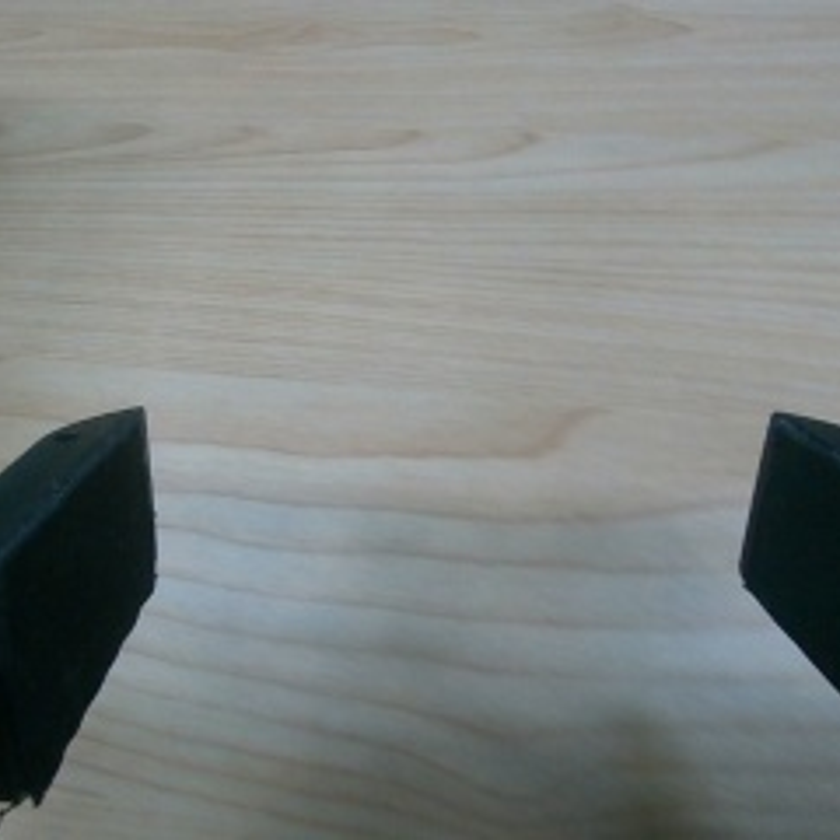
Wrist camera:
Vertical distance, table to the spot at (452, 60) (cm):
0.0
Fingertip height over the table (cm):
3.3
